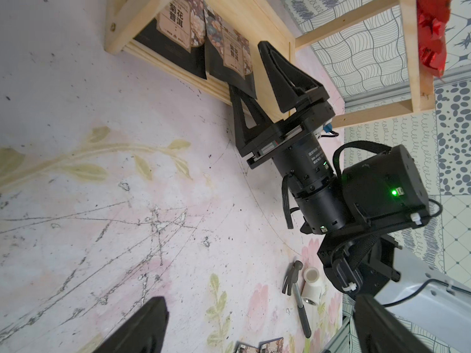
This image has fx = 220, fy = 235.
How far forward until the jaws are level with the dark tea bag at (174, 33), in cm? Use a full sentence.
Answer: Measured along the approach axis, the fingertips are short of the dark tea bag at (174, 33) by 18.4 centimetres.
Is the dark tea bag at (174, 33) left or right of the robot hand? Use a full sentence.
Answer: To center on the dark tea bag at (174, 33), the arm must translate left.
